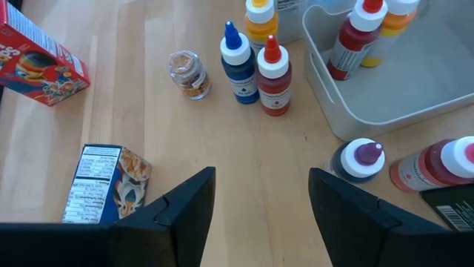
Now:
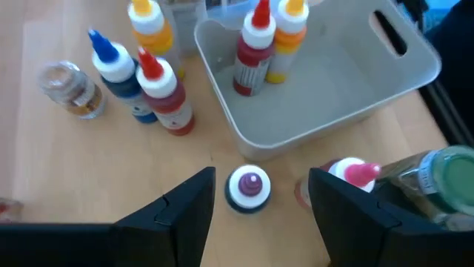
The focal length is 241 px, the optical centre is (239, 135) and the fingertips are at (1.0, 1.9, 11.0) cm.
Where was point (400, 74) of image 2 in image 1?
out of view
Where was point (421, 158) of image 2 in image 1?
out of view
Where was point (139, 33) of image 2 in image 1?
[253, 22]
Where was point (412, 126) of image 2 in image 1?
out of view
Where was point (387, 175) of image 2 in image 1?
out of view
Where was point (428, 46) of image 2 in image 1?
out of view
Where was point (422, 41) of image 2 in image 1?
out of view
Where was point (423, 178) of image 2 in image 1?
out of view
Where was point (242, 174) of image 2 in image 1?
[358, 145]
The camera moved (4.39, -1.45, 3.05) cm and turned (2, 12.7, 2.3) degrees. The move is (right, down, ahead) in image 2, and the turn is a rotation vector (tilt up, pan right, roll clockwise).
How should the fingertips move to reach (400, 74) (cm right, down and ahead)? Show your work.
Same point in image 1: out of view, so can't triangulate
Depth: about 24.6 cm
Right of the camera: about 16.7 cm
Down from the camera: about -6.4 cm
From the fingertips = (right, down, depth) - fingertips = (16.7, -6.4, 24.6) - (1.0, 1.9, 11.0) = (15.7, -8.3, 13.6) cm
Between the fingers? no
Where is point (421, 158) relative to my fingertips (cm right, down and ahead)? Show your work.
Same point in image 1: out of view, so can't triangulate
Depth: about 17.0 cm
Right of the camera: about 13.0 cm
Down from the camera: about 1.6 cm
From the fingertips = (right, down, depth) - fingertips = (13.0, 1.6, 17.0) - (1.0, 1.9, 11.0) = (12.0, -0.3, 6.0) cm
Between the fingers? no
